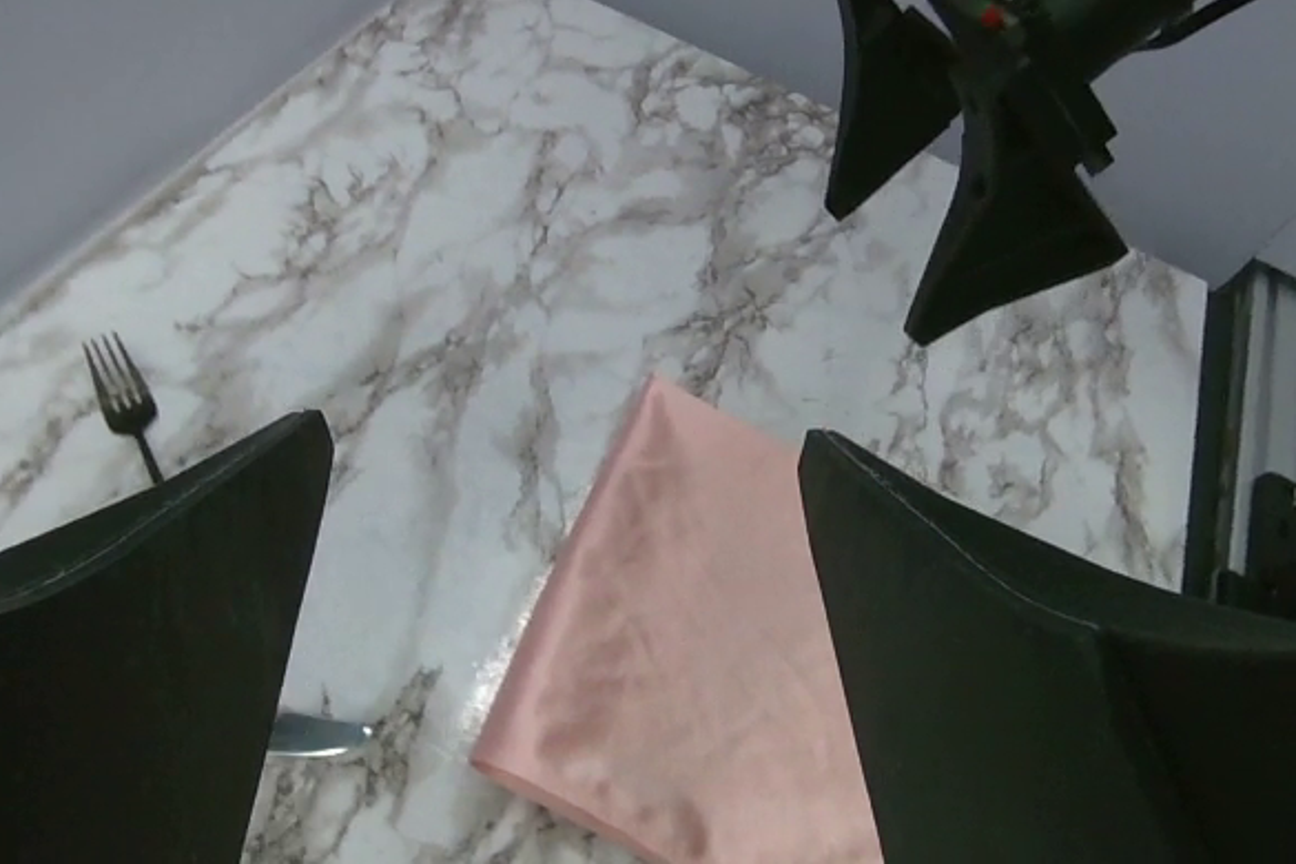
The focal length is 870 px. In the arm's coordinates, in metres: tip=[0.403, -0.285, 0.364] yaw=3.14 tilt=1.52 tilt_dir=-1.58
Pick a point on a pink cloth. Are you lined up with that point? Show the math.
Pink cloth: at (667, 710)
Spot straight below the gripper: (513, 793)
Offset right in the image ≈ 0.079 m
Offset up in the image ≈ 0.043 m
Image right, in the arm's axes = (cos(yaw), sin(yaw)) = (cos(3.14), sin(3.14)) = (-1.000, 0.002)
Image up, in the arm's axes = (-sin(yaw), cos(yaw)) = (-0.002, -1.000)
Move = offset right × image right + offset up × image up = 0.079 × (-1.000, 0.002) + 0.043 × (-0.002, -1.000) = (-0.079, -0.043) m
New position = tip + move = (0.403, -0.285) + (-0.079, -0.043) = (0.324, -0.328) m
Length of the move = √((-0.079)² + (-0.043)²) = 0.090 m
Lined up (within 0.02 m)? 0.090 ≥ 0.02, so no
